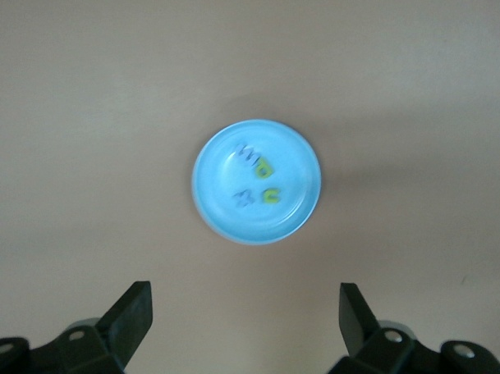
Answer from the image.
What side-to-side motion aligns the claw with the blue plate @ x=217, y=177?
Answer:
left by 2.6in
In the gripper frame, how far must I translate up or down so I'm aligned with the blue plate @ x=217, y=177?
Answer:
up by 1.4in
